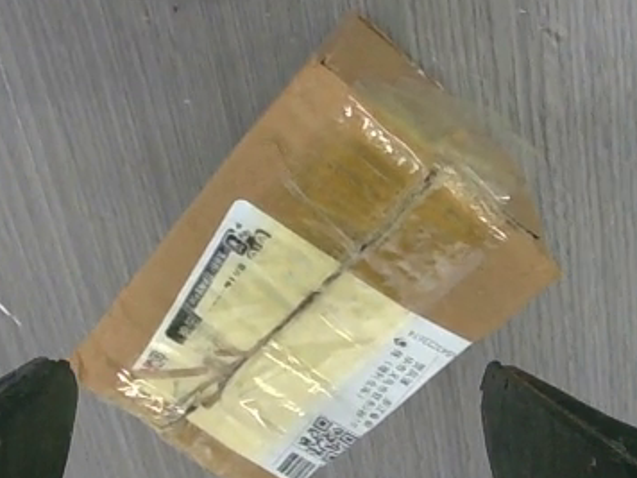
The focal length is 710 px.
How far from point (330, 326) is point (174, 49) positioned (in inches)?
5.48

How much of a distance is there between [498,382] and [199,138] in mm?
177

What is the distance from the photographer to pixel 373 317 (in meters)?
0.18

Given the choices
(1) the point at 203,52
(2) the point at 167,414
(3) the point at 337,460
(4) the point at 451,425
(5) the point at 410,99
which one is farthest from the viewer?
(3) the point at 337,460

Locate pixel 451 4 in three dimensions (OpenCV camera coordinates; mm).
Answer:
(44, -78, 241)

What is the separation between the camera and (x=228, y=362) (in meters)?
0.20

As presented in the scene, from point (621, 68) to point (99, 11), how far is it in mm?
190

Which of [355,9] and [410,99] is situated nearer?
[410,99]

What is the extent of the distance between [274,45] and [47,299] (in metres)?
0.16

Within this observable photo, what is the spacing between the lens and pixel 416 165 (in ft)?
0.55

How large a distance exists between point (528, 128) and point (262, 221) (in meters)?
0.12

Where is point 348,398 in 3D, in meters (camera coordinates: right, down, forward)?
(0.008, 0.045, 0.198)

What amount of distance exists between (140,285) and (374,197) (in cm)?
7.1

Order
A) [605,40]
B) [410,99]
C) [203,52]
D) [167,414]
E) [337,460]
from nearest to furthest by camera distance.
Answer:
[410,99] → [167,414] → [605,40] → [203,52] → [337,460]

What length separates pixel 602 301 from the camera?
259 mm

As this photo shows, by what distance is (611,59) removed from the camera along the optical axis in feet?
0.77

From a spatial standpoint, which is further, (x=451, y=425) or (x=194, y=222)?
(x=451, y=425)

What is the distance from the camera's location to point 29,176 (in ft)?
1.00

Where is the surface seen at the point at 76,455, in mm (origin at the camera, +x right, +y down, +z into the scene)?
(-126, 112, 352)

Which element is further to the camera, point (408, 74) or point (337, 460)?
point (337, 460)

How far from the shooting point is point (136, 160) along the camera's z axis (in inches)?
11.42

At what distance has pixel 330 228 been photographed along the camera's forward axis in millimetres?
176

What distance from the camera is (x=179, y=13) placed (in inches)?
10.48
